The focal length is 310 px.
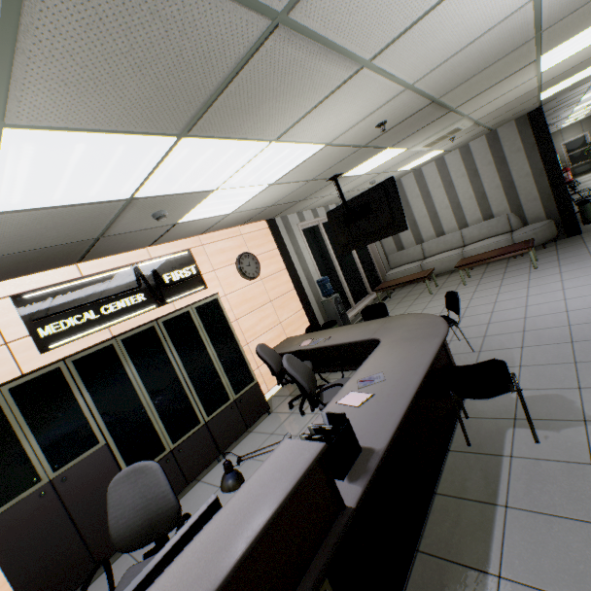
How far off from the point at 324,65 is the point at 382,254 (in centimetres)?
934

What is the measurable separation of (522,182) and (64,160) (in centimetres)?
991

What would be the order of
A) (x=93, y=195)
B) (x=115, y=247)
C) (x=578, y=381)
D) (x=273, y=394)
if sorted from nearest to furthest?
1. (x=93, y=195)
2. (x=578, y=381)
3. (x=115, y=247)
4. (x=273, y=394)

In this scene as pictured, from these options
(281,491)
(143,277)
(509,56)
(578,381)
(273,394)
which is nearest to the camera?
(281,491)

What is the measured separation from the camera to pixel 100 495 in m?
3.33

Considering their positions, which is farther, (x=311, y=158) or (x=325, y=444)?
(x=311, y=158)

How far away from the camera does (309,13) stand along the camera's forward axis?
1554 mm

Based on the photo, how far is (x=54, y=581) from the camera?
9.63ft

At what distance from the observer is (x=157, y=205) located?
3.28 meters

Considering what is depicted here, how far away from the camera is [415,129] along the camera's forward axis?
185 inches

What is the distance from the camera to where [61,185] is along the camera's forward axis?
213 cm

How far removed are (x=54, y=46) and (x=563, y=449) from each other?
393cm

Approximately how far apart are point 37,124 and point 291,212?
6115 mm

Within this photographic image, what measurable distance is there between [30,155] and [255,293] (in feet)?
15.4

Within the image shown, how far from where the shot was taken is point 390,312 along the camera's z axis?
8093mm

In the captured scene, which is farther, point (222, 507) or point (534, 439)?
point (534, 439)

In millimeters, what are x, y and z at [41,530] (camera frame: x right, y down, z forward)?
(-2423, 2238, 2953)

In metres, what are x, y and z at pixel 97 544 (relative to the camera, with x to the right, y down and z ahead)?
(-2.06, 2.59, 3.22)

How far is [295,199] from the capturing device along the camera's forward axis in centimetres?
614

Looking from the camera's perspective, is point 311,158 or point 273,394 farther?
point 273,394

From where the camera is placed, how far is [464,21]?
88.6 inches

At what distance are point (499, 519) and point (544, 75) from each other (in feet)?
19.8

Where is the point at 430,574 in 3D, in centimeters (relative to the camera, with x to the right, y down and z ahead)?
(87, 180, 200)
